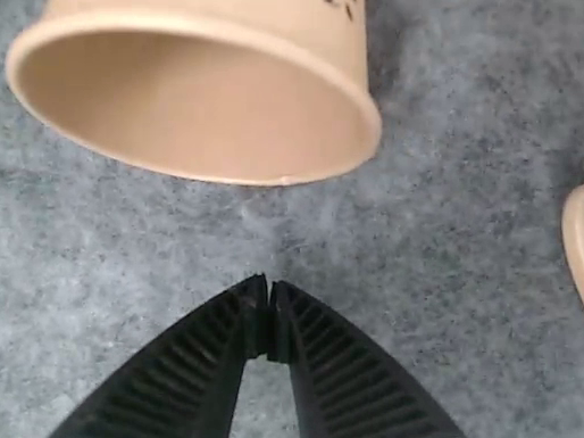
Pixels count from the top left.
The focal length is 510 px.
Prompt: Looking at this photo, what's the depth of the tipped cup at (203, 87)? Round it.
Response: 15 cm.

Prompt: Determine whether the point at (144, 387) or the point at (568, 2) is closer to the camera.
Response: The point at (144, 387).

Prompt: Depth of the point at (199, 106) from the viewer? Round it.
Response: 15 cm.

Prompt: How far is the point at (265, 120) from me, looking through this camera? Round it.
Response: 14 cm.

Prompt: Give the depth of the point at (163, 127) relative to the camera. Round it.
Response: 14 cm.

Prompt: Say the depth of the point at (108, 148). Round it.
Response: 13 cm.

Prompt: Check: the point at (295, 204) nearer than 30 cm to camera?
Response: Yes.

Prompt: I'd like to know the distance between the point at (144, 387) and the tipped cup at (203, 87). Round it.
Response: 9 cm.

